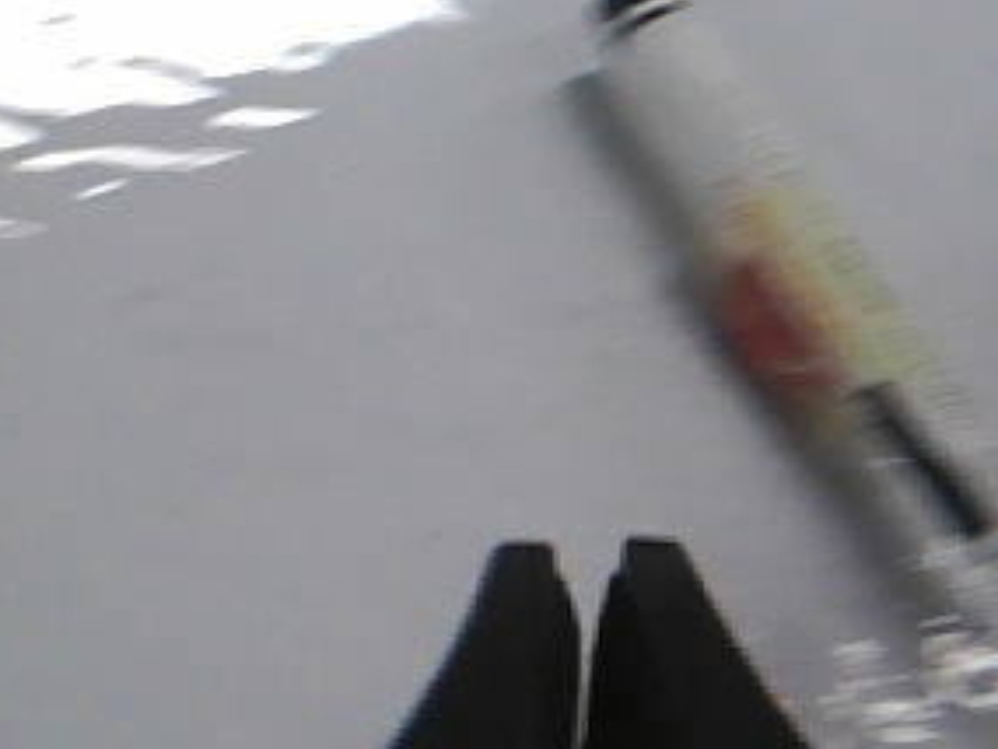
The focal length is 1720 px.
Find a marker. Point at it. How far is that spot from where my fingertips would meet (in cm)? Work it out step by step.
Where the fingertips would meet: pixel (576, 665), depth ~ 11.6 cm
Marker: pixel (803, 306), depth ~ 28.8 cm
Ahead = object depth - fingertip depth = 28.8 - 11.6 = 17.2 cm
Right of the fingertips ~ 3.7 cm
Down from the fingertips ~ -1.1 cm
Total distance = sqrt(ahead**2 + right**2 + down**2) = sqrt(17.2**2 + 3.7**2 + (-1.1)**2) = 17.6 cm
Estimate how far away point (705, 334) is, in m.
0.300
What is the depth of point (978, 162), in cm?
34.2
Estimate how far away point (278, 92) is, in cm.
28.2
